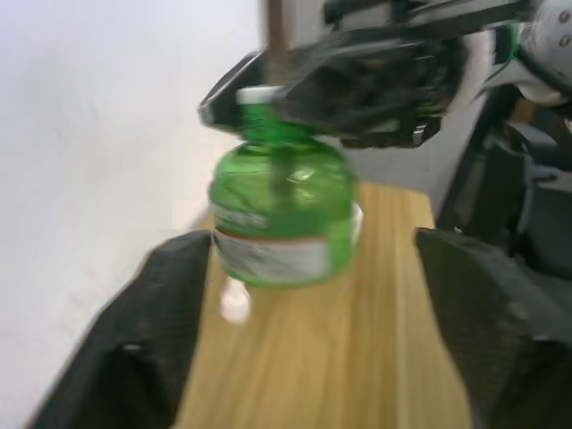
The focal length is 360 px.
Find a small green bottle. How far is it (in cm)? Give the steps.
Location: (282, 191)
Edges: (210, 185), (354, 185)
Apparent span = 354 - 210 = 144 px
Actual span ~ 4.3 cm
Depth = focal length * actual span / apparent span = 360 * 4.3 / 144 = 10.8 cm
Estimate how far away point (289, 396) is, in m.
0.275
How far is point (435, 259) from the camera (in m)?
0.088
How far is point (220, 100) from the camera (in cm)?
11.1
